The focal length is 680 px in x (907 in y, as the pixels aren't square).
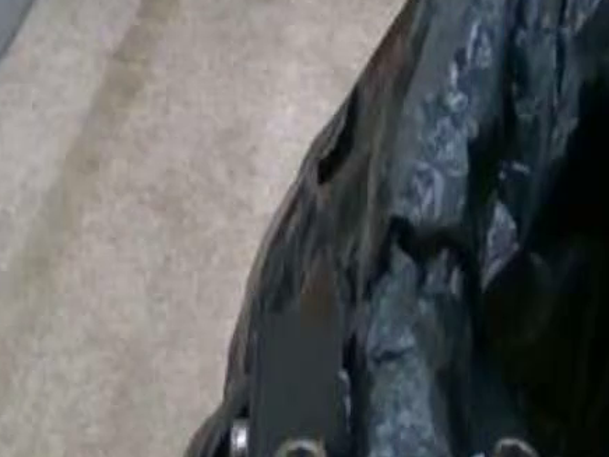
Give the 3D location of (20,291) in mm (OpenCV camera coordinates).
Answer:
(-226, 38, 540)

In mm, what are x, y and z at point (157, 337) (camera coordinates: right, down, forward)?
(-112, 63, 518)

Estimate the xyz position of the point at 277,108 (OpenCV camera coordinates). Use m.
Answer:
(-0.028, -0.090, 0.701)

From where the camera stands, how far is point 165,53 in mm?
753

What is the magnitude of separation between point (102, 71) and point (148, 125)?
0.296ft

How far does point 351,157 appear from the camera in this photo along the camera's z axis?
14.0 cm

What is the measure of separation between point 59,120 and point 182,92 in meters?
0.123

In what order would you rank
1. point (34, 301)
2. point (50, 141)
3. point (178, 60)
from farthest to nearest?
point (178, 60), point (50, 141), point (34, 301)

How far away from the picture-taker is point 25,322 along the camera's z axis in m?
0.523

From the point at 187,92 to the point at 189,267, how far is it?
197 millimetres

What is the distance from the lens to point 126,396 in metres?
0.485

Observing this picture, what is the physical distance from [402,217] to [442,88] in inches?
0.83

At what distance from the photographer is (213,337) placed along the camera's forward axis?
520mm

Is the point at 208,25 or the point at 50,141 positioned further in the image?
the point at 208,25

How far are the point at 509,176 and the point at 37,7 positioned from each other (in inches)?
30.63

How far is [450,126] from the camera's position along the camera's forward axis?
11.9 cm

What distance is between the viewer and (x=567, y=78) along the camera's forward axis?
0.134 m

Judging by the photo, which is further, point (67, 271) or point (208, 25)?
point (208, 25)

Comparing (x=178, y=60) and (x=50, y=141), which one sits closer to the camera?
(x=50, y=141)

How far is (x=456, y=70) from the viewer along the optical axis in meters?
0.123

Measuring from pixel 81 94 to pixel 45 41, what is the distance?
96 millimetres

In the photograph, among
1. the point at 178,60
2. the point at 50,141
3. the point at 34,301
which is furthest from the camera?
the point at 178,60

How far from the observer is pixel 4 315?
20.70 inches
